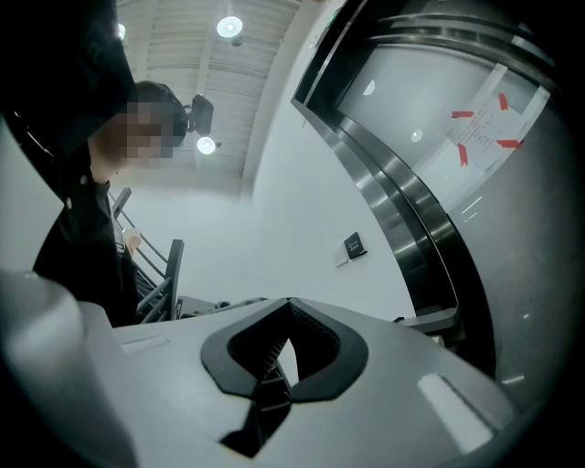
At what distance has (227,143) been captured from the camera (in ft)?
12.622

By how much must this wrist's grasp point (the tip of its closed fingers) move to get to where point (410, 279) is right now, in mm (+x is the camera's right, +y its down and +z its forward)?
(326, 72, 188)

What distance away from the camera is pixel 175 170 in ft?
12.712

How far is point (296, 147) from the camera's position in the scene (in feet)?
4.160

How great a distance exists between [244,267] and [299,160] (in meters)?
2.820

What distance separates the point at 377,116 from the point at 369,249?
0.806 meters

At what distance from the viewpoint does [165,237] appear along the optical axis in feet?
9.386

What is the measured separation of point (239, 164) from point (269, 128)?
177.4 centimetres

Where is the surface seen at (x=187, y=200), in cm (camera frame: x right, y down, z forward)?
(-318.3, -98.1, 355.2)

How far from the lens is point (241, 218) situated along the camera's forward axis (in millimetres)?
3890

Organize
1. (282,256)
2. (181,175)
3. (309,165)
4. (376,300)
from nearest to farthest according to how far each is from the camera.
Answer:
(376,300)
(309,165)
(282,256)
(181,175)

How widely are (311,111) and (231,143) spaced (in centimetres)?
413.6

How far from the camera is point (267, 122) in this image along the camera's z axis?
316.7cm

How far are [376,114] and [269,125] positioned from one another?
367.2 centimetres

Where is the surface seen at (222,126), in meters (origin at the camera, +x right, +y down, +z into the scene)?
(-2.190, -3.331, 3.414)

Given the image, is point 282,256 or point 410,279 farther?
point 282,256

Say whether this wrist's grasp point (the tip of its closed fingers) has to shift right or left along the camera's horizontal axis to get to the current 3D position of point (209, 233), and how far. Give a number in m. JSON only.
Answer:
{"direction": "left", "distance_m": 2.193}

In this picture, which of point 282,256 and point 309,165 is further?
point 282,256

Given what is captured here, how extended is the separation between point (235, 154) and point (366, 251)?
5110mm

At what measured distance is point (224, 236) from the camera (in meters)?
3.449

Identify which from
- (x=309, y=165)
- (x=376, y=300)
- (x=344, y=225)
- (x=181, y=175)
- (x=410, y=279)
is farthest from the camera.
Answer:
(x=181, y=175)

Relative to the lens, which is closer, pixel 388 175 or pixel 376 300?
pixel 376 300

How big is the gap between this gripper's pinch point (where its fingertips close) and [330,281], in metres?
0.614

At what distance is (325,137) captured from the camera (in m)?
0.704

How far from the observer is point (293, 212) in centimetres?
115.5

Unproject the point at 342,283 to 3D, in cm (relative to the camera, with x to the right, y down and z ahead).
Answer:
(22.4, 23.0, 58.2)

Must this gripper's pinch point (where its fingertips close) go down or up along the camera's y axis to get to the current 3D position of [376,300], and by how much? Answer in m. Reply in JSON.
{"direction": "down", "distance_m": 0.187}
